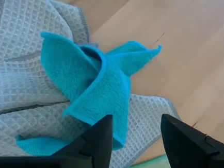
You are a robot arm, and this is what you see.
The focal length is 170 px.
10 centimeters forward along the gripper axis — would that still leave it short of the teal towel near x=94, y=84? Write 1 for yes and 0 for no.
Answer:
0
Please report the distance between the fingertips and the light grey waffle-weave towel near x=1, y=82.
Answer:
16.7 centimeters.
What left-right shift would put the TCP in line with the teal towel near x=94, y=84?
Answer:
3.5 centimeters to the left.
